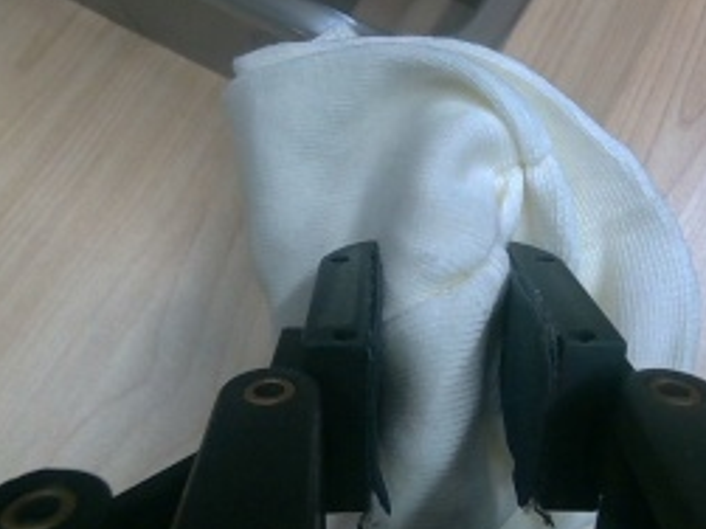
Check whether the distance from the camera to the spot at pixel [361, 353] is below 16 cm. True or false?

true

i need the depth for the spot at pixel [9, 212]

Maybe 22.2 cm.

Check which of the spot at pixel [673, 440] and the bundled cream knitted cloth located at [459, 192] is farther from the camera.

I'd go with the bundled cream knitted cloth located at [459, 192].

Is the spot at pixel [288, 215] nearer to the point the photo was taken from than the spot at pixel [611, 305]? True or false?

false

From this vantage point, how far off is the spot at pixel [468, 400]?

About 9.3 cm.

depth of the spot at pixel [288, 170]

The depth is 13.1 cm.

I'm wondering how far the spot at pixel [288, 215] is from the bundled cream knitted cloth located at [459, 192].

Straight line: 4.6 cm.

